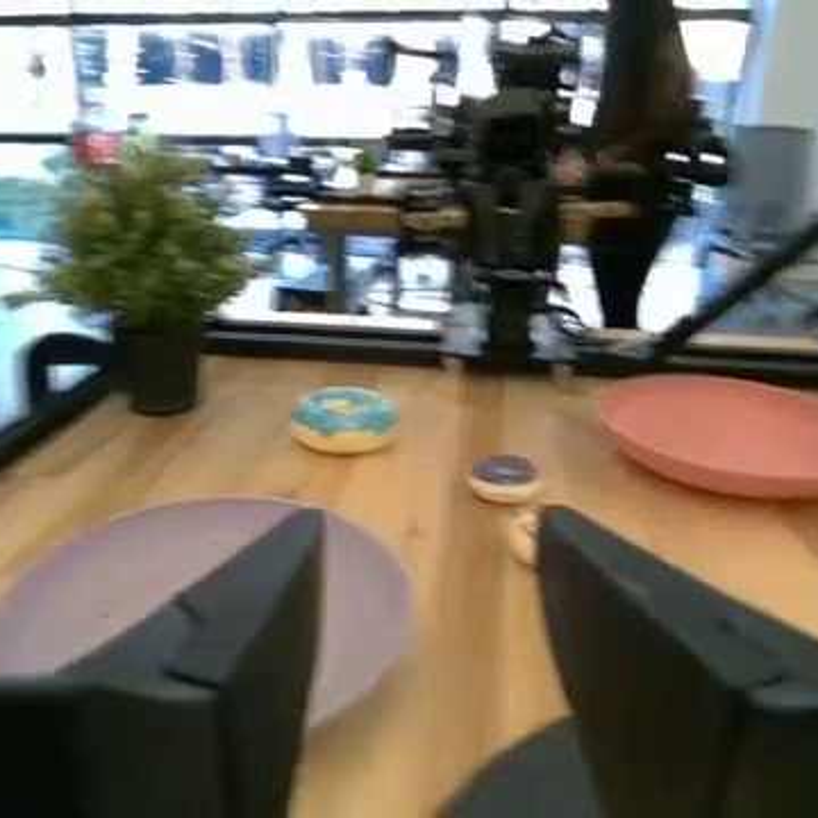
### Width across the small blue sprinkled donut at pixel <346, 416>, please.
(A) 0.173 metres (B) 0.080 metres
(B) 0.080 metres

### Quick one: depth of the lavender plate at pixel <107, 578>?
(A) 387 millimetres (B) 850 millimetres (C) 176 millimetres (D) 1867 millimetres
(A) 387 millimetres

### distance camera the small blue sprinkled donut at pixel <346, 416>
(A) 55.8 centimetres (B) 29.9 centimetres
(A) 55.8 centimetres

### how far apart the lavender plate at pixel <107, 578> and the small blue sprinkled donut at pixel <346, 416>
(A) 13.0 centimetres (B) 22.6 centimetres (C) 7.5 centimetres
(B) 22.6 centimetres

